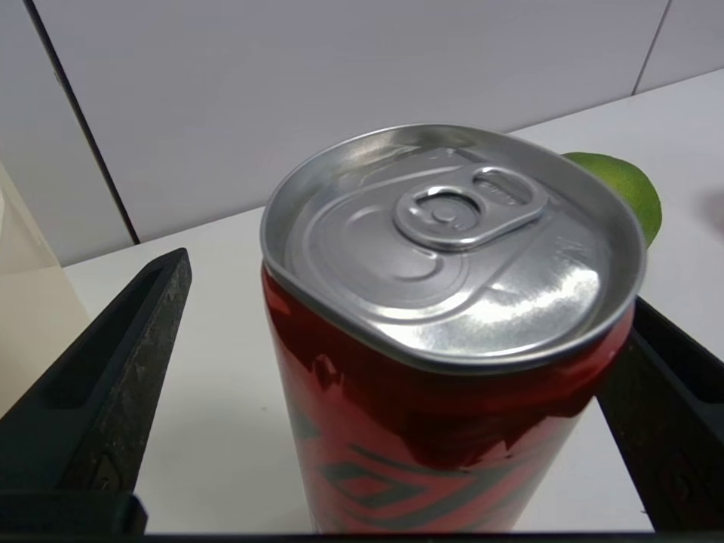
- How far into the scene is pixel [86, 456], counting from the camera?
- 67 millimetres or so.
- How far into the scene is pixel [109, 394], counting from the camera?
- 74 millimetres or so.
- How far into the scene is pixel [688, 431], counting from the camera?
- 79 millimetres or so.
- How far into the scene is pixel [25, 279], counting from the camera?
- 173 millimetres or so.
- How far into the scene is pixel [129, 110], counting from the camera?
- 247 millimetres or so.
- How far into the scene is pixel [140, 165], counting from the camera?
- 270 millimetres or so.
